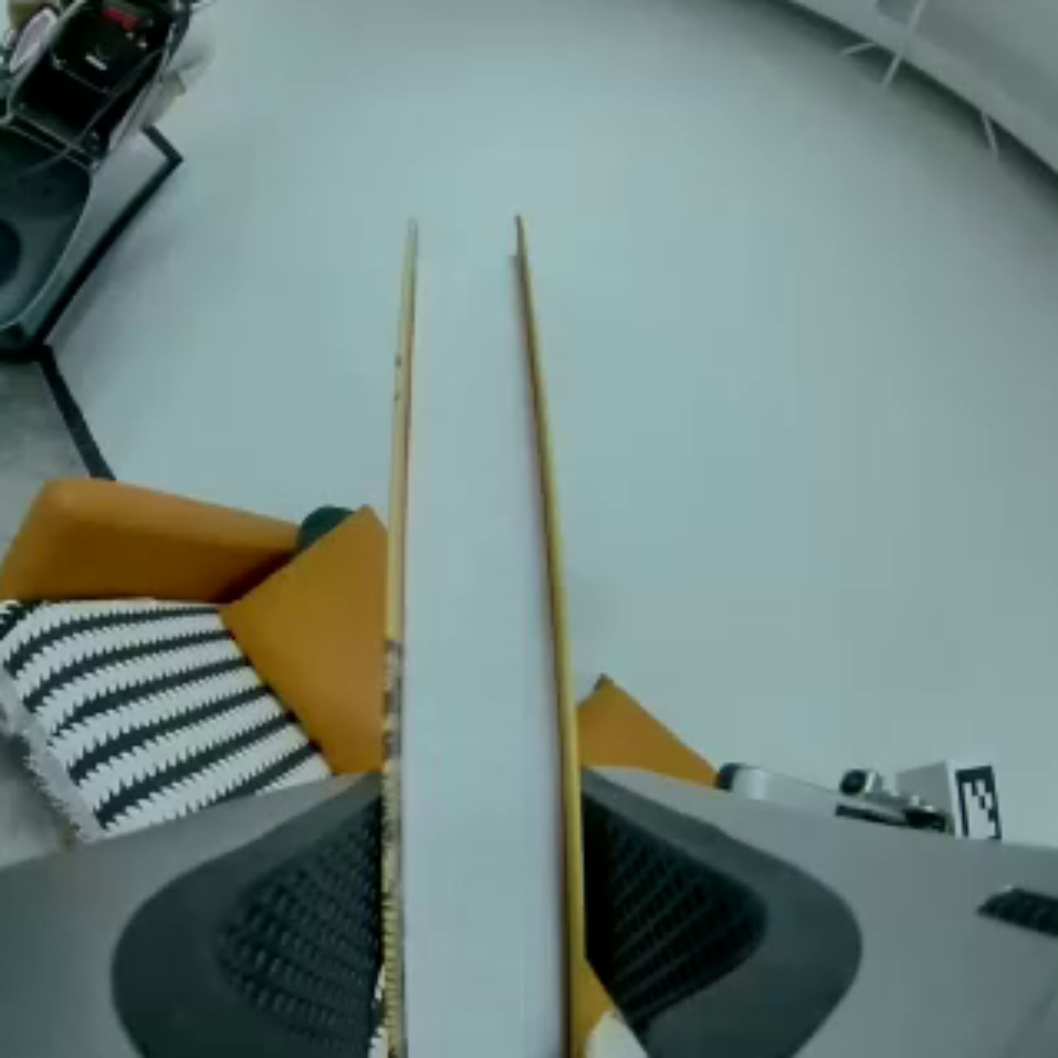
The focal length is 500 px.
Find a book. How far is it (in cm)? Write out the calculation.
Position in the image: (475, 648)
Edges: (387, 757), (579, 753)
Size in the image = sqrt((579 - 387)**2 + (757 - 753)**2) = 192 px
Real size ~ 3.8 cm
Distance = focal length * real size / size in the image = 500 * 3.8 / 192 = 9.9 cm
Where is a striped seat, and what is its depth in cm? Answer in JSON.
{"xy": [140, 698], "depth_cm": 61.5}
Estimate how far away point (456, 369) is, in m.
0.115
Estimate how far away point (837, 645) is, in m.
0.957
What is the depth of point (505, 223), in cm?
122.9
